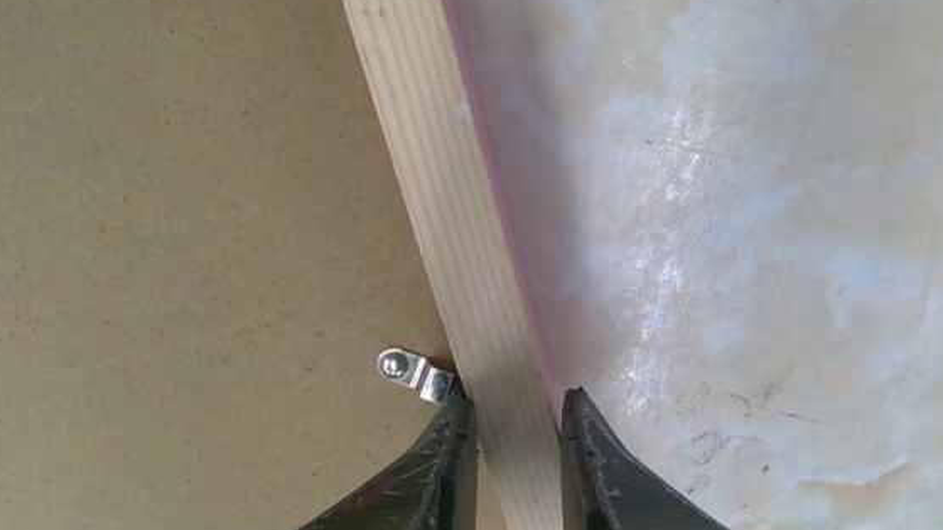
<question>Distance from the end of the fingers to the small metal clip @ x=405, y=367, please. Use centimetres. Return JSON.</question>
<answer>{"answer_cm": 2.7}</answer>
